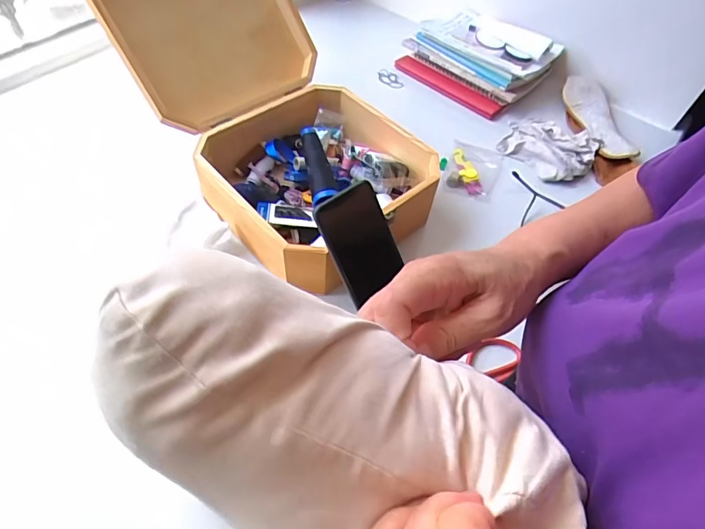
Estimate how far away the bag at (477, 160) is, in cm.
66.8
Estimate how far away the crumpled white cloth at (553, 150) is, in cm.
70.5
